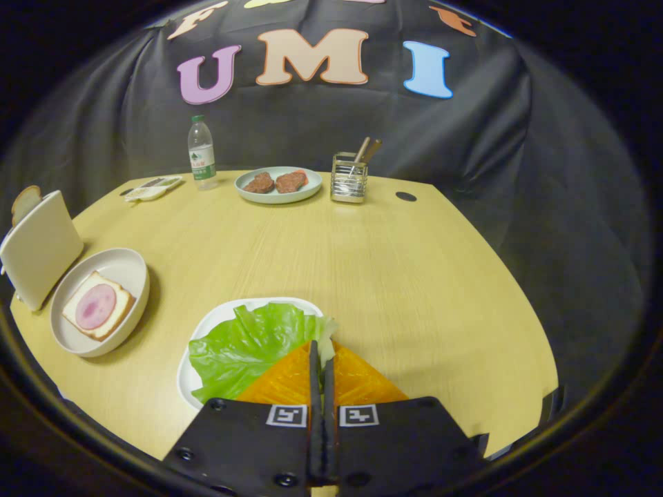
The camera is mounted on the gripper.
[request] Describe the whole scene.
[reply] A light wooden table is set with several plates of food, a toaster, a bottle and a metal holder with utensils in it. Behind it hangs a dark cloth with large colorful letters. A black gripper with orange fingers reaches in from the bottom of the view.
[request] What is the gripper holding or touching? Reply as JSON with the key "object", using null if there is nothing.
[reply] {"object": "green lettuce leaf"}
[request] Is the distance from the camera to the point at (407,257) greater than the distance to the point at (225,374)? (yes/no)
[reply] Yes.
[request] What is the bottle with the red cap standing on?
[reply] The cap is green; it's on the table.
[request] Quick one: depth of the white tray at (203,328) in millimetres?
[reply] Roughly 195 millimeters.
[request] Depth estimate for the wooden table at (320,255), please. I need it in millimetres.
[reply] Roughly 332 millimeters.
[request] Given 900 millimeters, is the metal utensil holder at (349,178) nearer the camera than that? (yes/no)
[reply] Yes.
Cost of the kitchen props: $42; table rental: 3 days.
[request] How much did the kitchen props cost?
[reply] The kitchen props cost $42.
